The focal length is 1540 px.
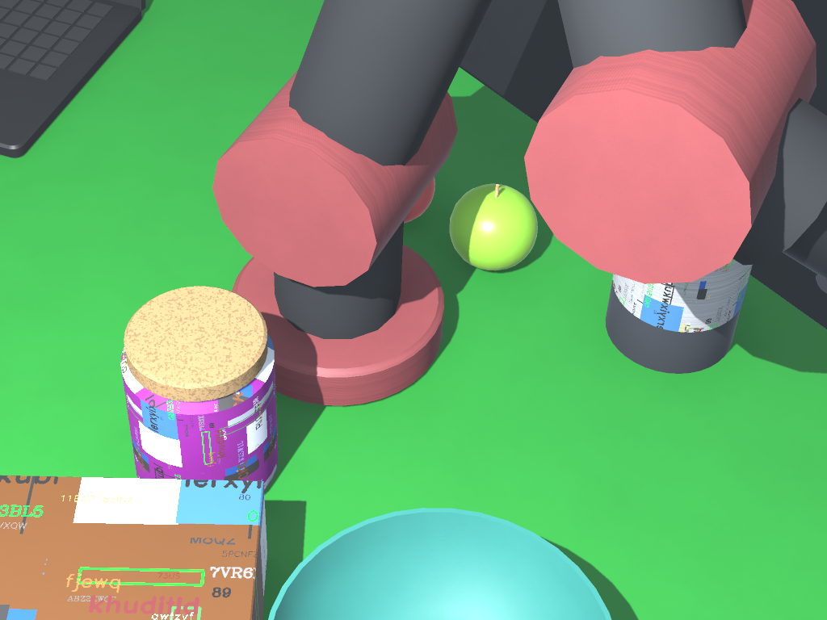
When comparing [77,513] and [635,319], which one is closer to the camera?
[77,513]

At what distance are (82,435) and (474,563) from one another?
272 millimetres

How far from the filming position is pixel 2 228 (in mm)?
1112

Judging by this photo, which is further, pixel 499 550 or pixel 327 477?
pixel 327 477

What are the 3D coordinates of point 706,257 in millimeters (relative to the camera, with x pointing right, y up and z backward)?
(135, 24, -708)

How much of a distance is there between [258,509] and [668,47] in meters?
0.345

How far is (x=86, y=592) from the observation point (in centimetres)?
80.9

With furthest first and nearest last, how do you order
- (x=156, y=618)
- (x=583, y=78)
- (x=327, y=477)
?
(x=327, y=477) > (x=156, y=618) > (x=583, y=78)

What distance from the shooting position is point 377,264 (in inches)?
37.86

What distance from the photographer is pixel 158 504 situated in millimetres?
851

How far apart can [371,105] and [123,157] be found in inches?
14.94

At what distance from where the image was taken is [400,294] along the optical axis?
102.5 cm

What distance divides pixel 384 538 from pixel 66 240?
376mm

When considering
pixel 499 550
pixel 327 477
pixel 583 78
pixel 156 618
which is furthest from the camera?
pixel 327 477

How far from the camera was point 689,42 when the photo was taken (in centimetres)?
68.7

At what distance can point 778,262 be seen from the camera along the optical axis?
1.150 meters

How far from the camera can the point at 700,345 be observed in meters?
1.017

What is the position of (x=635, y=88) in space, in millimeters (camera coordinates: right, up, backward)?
(97, 96, -667)

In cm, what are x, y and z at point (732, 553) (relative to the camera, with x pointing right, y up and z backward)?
(19.3, -14.7, -93.1)

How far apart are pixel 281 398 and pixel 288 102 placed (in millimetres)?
207

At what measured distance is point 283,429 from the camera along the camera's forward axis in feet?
3.240

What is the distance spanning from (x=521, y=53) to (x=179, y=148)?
300mm

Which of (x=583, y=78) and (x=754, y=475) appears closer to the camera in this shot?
(x=583, y=78)
